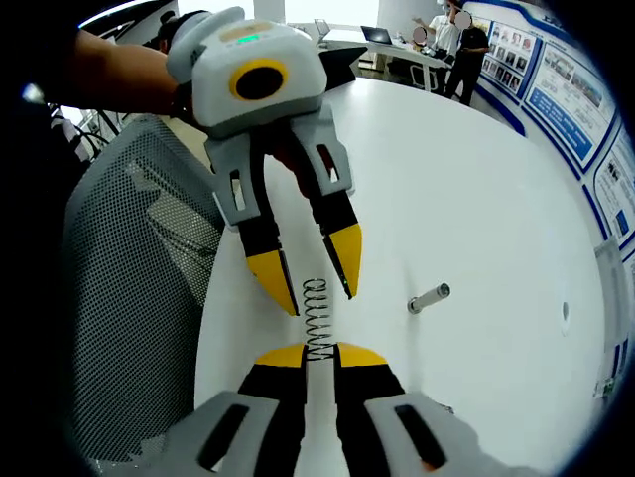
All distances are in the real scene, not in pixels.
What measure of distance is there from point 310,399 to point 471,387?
176mm

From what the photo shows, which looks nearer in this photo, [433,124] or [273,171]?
[273,171]

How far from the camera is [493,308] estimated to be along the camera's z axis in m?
0.18

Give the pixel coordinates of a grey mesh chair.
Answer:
[130, 299]

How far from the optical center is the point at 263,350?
0.17m

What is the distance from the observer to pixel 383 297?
7.66 inches

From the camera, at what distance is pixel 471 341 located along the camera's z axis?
0.555 feet

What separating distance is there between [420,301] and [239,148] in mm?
187

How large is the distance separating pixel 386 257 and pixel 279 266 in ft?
0.43

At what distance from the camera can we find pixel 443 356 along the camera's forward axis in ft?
0.54

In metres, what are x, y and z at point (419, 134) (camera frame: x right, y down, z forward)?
(0.189, -0.213, 0.333)

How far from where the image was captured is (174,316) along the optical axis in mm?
175

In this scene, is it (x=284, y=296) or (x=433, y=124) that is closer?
(x=284, y=296)

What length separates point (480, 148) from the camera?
34.1cm

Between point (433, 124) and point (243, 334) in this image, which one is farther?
point (433, 124)

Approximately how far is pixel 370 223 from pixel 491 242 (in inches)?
7.41

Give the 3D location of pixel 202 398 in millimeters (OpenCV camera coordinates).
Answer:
(-118, 153, 140)

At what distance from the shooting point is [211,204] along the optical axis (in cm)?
23.4
